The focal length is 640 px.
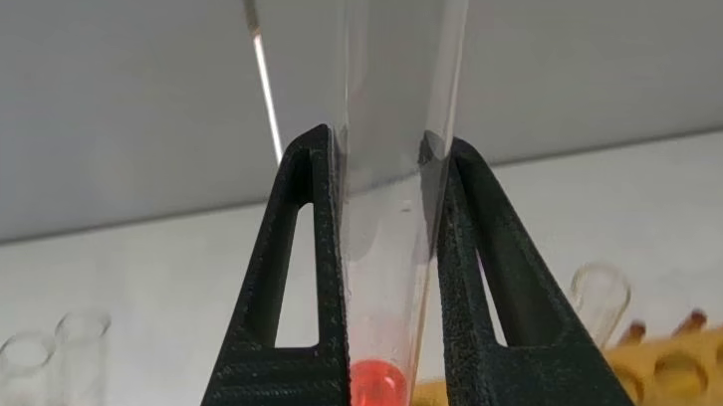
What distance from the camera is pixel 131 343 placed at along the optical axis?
1.354 ft

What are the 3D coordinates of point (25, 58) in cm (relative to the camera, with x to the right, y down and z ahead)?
(-18.7, -8.0, 34.3)

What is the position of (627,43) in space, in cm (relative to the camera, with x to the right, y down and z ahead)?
(17.1, -10.3, 41.7)

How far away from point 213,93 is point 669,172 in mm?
336

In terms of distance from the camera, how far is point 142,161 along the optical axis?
1.387 ft

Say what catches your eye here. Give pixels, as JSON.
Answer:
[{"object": "tube", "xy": [383, 236]}]

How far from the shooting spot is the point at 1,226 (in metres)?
0.450

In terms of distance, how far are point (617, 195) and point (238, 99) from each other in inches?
11.00

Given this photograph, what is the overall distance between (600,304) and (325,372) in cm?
15.8

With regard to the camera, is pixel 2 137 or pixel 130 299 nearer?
pixel 2 137

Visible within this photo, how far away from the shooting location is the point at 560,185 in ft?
1.577

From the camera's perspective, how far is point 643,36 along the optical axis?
0.415 meters

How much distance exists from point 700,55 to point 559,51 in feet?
0.351

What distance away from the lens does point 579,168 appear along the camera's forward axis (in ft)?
1.610

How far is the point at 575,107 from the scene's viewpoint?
0.458m

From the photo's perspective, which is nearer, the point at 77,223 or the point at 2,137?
the point at 2,137

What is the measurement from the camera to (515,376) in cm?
7.9

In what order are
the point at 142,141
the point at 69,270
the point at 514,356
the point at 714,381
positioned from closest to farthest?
the point at 514,356 → the point at 714,381 → the point at 142,141 → the point at 69,270
